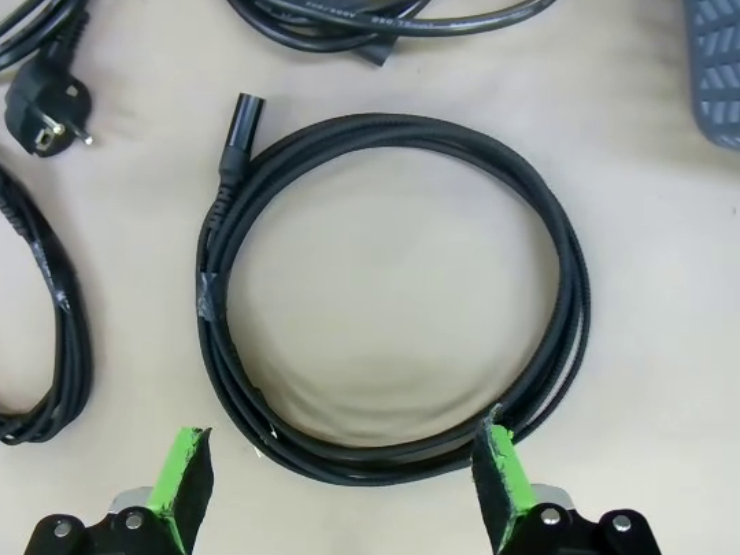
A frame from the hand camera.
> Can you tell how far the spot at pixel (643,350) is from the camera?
approx. 21.3 cm
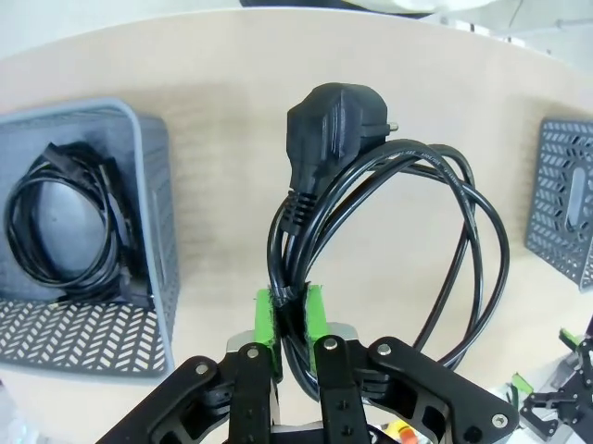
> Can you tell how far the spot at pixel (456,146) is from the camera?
approx. 35.8 cm
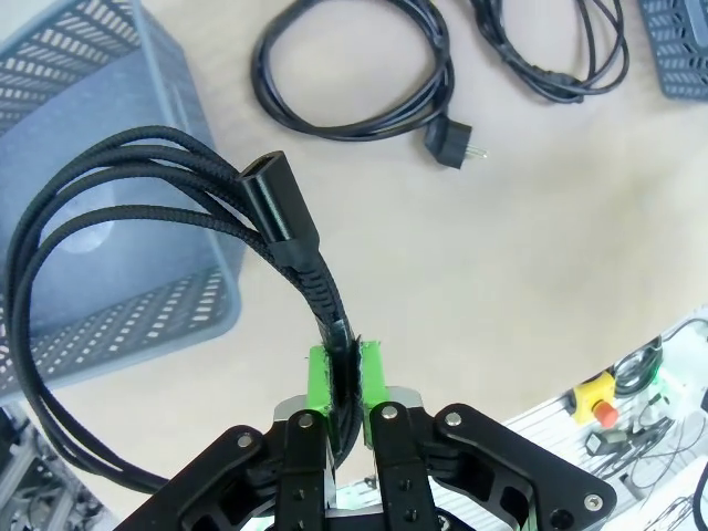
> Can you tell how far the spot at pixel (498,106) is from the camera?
approx. 32.1 cm
